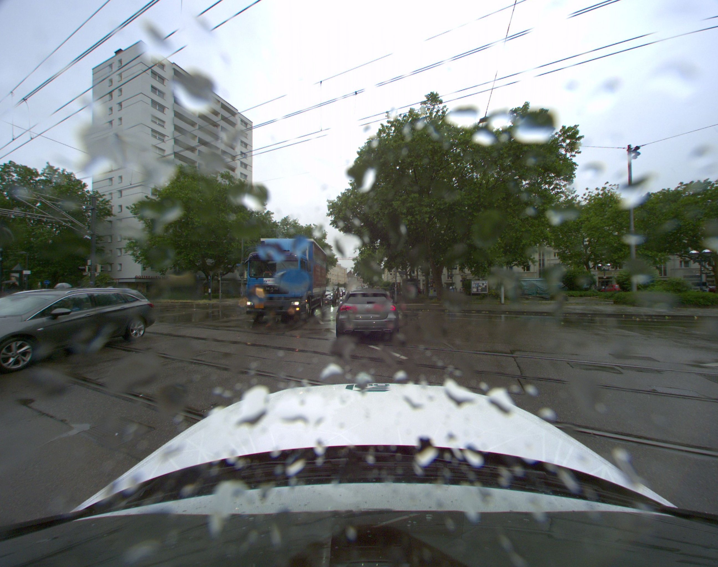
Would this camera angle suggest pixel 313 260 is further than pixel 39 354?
Yes

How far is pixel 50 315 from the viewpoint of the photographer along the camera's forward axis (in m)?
5.56

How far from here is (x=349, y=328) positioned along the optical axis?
22.8 feet

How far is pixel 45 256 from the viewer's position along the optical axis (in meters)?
42.5

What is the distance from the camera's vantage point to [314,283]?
44.4ft

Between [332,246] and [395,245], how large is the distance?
93.5 feet

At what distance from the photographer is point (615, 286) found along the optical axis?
106 ft

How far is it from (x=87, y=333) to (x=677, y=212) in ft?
199

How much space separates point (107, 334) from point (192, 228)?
117 feet

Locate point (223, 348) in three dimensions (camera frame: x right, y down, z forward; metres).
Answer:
(-3.38, 1.57, 6.46)

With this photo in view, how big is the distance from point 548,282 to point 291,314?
131ft

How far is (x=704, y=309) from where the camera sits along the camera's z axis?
1601cm

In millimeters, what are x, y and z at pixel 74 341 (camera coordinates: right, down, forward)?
(-6347, 1294, 5891)

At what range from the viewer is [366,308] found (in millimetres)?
7089

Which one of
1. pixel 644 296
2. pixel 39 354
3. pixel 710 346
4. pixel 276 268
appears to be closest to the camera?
pixel 39 354

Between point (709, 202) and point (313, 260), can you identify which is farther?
point (709, 202)

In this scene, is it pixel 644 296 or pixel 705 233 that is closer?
pixel 644 296

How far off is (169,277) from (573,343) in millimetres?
63254

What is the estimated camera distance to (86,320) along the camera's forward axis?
6078 mm

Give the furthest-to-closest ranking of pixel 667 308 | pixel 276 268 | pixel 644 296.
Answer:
pixel 644 296 > pixel 667 308 > pixel 276 268

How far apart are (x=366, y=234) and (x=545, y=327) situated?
848 inches

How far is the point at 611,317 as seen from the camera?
15051mm

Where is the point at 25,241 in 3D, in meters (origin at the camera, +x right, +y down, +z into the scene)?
(-50.68, -5.93, 40.21)
